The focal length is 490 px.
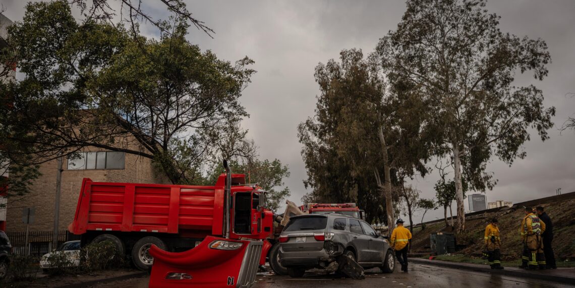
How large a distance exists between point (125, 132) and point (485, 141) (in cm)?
2369

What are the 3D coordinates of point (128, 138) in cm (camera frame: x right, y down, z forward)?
(-963, -32, 2956)

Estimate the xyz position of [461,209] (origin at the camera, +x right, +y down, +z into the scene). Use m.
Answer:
(10.75, 4.07, 30.20)

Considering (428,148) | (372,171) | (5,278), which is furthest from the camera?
(372,171)

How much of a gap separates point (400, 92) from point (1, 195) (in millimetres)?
25942

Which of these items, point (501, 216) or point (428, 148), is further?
point (428, 148)

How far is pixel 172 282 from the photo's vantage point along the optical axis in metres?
8.30

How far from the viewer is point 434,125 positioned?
32219mm

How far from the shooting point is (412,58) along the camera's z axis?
115 feet

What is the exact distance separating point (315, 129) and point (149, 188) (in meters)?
29.3

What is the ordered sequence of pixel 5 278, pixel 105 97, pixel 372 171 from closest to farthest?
pixel 5 278 < pixel 105 97 < pixel 372 171

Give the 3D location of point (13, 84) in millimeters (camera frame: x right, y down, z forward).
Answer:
(-10358, -2258, 18453)

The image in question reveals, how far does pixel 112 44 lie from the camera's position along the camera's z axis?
2058 cm

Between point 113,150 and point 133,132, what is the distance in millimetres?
2136

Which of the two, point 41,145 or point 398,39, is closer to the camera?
point 41,145

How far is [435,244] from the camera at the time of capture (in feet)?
88.2

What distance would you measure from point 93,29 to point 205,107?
5590 millimetres

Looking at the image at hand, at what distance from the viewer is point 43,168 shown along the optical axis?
37.2m

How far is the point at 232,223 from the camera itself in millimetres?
16391

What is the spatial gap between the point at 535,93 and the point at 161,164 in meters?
24.7

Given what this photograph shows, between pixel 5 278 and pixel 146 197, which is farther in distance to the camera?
pixel 146 197

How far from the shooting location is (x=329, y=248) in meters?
12.9

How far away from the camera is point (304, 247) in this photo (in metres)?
13.1
